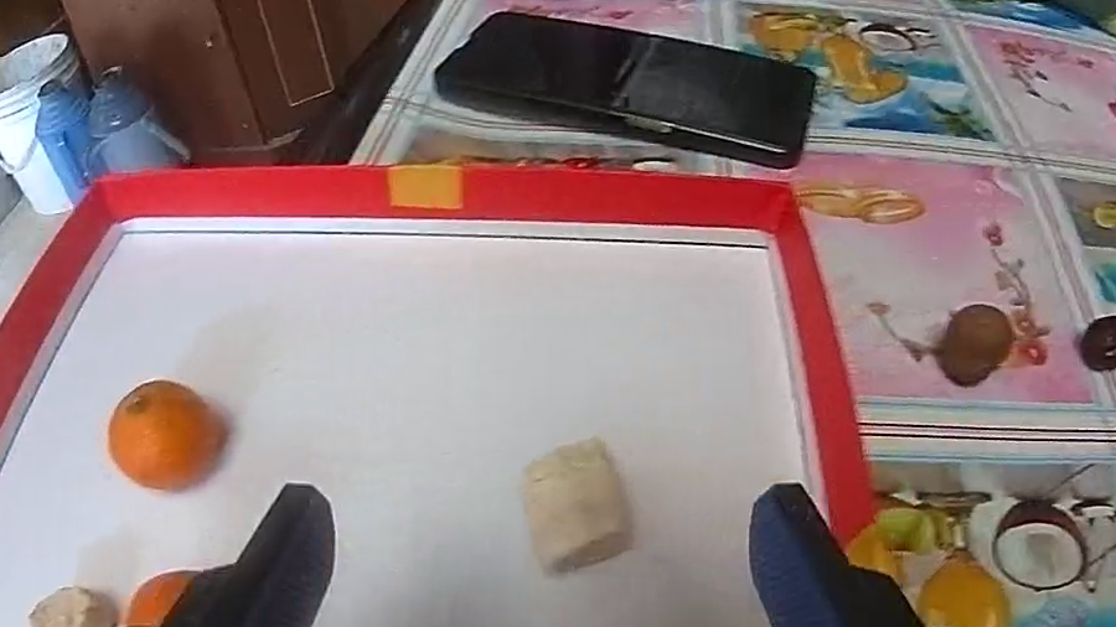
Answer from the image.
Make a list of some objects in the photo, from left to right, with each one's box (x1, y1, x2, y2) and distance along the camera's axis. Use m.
1. blue plastic jug: [36, 83, 91, 203]; 1.324 m
2. orange fruit: [108, 380, 227, 491]; 0.181 m
3. black smartphone: [435, 11, 816, 169]; 0.320 m
4. beige cylindrical food piece: [523, 439, 631, 574]; 0.171 m
5. brown round nut: [935, 304, 1014, 388]; 0.205 m

